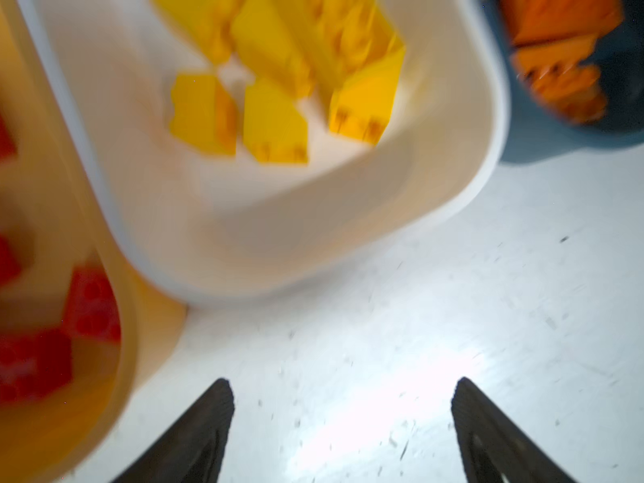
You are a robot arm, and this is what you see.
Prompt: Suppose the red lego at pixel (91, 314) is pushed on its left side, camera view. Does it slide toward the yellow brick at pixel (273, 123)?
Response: Yes.

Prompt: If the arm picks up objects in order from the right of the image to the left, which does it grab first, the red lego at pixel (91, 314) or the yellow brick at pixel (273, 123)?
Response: The yellow brick.

